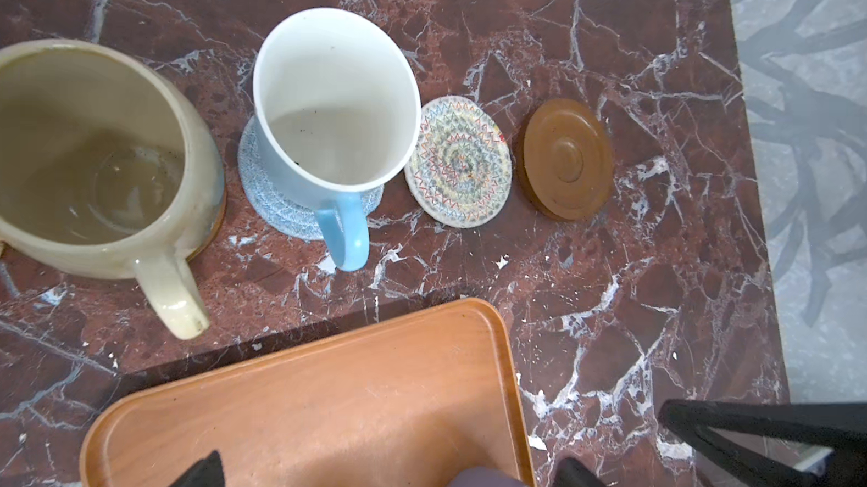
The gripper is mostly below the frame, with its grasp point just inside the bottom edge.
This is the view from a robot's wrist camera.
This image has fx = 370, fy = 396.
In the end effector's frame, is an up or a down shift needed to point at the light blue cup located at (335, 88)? Up.
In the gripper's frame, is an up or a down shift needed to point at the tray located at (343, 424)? Down.
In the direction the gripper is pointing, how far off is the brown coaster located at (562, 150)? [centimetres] About 30.5 centimetres.
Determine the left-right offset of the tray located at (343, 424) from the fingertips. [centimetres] 3.1 centimetres left.
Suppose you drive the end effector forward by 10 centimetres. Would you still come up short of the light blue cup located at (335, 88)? Yes.
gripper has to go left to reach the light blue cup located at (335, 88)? Yes.
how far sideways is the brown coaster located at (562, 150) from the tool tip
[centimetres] 17.4 centimetres right.
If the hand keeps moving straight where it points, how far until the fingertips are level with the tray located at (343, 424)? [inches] About 5.5 inches.
